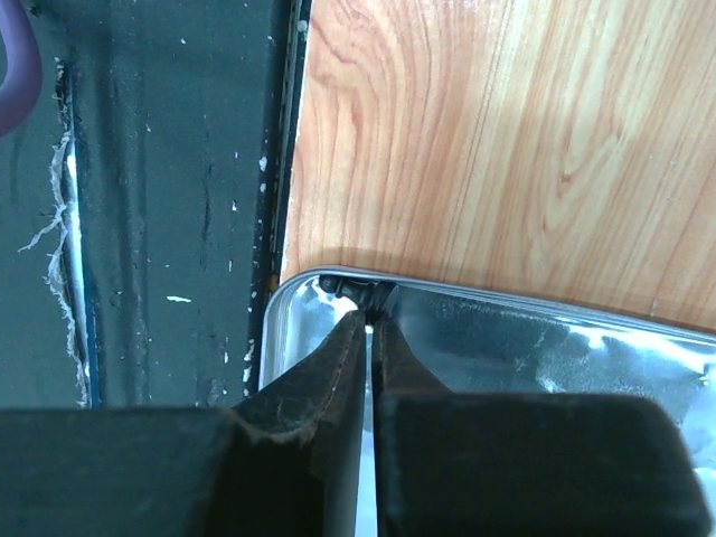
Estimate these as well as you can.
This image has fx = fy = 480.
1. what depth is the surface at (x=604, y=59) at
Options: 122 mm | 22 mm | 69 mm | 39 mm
122 mm
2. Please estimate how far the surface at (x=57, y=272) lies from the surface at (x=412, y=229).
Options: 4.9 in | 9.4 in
4.9 in
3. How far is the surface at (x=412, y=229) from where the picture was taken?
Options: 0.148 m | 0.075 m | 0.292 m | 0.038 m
0.148 m
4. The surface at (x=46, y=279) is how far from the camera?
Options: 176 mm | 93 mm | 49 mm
176 mm
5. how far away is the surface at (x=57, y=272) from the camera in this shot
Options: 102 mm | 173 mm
173 mm
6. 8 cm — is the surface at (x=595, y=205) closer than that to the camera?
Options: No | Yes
No
